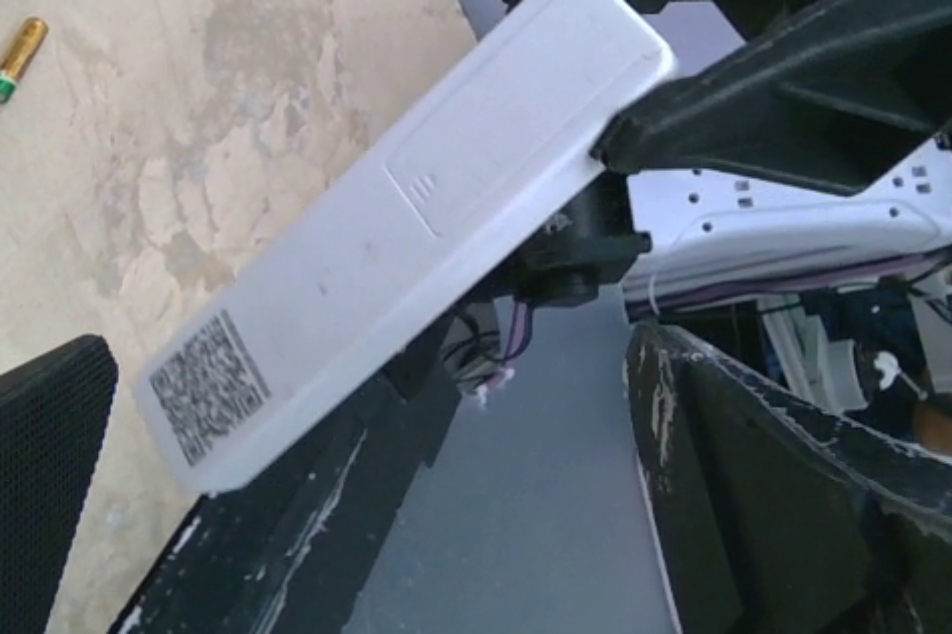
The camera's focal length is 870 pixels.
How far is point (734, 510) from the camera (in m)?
0.10
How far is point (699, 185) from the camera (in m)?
0.50
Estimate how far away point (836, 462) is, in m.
0.09
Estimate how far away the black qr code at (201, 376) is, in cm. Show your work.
Physical span ≈ 2.4 cm
Opposite edges: (184, 344), (231, 430)
Span in the image = sqrt((231 - 184)^2 + (430 - 344)^2) = 98 px
Distance from the camera = focal length * physical span / span in the image = 870 * 2.4 / 98 = 21.3 cm
